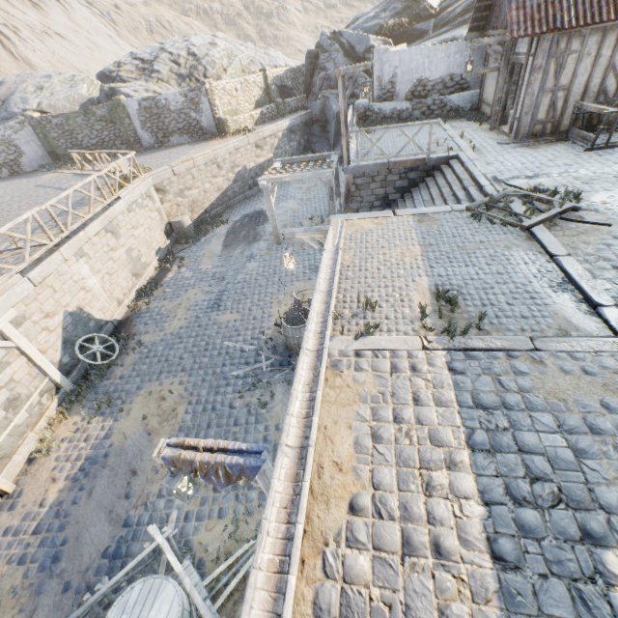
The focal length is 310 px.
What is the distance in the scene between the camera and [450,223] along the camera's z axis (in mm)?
7230

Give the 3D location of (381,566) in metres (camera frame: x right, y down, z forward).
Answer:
(0.63, 2.23, 2.67)

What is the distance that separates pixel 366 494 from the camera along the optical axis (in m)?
3.12

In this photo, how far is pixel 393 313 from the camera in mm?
5156

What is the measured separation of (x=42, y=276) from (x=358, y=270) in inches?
356

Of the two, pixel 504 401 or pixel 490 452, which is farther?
pixel 504 401

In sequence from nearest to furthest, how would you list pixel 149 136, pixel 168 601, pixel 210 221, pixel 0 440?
pixel 168 601, pixel 0 440, pixel 210 221, pixel 149 136

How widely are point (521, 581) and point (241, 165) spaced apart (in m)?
21.8

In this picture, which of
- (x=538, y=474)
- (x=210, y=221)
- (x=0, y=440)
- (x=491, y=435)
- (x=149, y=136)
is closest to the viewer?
(x=538, y=474)

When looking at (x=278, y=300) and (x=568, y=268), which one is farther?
(x=278, y=300)

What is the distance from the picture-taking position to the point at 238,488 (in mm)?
6523

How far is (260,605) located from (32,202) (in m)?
19.7

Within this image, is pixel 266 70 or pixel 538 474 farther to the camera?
pixel 266 70

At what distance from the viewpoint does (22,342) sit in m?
8.07

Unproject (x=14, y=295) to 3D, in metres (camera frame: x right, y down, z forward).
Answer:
(-7.64, -0.34, 8.03)

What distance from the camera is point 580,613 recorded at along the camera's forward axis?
2.30m

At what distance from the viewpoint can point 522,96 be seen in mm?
10469

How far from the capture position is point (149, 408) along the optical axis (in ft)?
27.8

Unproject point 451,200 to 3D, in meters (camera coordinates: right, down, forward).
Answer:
(4.32, -3.30, 9.38)

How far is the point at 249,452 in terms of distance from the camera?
3916 mm

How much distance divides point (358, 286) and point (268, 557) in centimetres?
429

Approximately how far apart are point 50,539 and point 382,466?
7400 millimetres

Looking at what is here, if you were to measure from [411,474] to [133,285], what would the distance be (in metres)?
13.4
